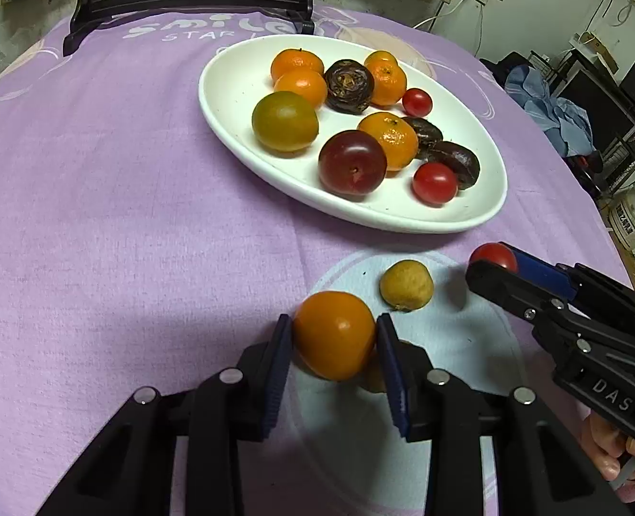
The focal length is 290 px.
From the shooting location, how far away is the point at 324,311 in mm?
112

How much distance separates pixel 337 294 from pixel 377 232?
0.07m

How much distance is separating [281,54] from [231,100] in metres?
0.06

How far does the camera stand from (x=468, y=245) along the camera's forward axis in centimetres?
19.3

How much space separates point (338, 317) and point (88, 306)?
0.12 m

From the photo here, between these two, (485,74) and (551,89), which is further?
(551,89)

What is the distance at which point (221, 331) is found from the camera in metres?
0.12

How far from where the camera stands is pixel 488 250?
13.2 cm

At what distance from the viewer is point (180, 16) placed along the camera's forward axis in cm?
27.4

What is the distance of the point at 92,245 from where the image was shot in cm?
12.2

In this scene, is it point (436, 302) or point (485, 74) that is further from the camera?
point (485, 74)

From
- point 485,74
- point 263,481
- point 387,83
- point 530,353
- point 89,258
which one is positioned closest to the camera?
point 263,481

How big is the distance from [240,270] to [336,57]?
252 millimetres

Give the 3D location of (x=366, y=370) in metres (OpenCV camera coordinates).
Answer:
(0.021, 0.048, 0.119)

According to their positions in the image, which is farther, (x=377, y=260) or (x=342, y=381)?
(x=377, y=260)

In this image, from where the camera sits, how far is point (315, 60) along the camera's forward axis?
0.657 feet

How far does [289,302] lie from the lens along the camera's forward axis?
141mm

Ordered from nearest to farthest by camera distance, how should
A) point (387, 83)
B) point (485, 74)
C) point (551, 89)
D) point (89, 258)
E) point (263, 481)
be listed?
point (263, 481), point (89, 258), point (387, 83), point (485, 74), point (551, 89)

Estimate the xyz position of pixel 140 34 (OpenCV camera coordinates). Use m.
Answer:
(-0.225, -0.269, 0.232)

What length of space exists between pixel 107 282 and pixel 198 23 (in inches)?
13.94

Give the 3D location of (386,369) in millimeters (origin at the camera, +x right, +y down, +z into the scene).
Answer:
(24, 40, 97)

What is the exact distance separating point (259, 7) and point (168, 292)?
436 mm

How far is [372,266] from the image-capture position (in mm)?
163
